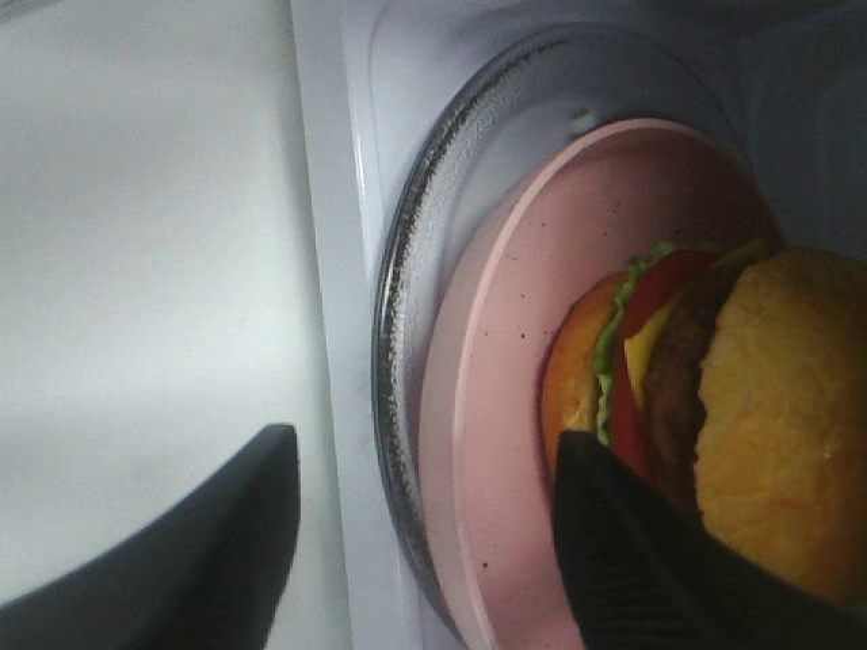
20 centimetres forward along the gripper axis — would that still leave it short of the pink plate @ [529, 312]? Write 1 for yes and 0 for no.
=> 0
Does the pink plate @ [529, 312] lie on the left-hand or right-hand side of the gripper?
=> Right, no doubt.
Is the burger @ [771, 406] leftwards compared to the claw? Write 1 for yes and 0 for no.
=> 0
Moving forward 5 centimetres along where it's aimed, does the hand stay short of the burger @ [771, 406]? Write 1 for yes and 0 for no.
=> 0
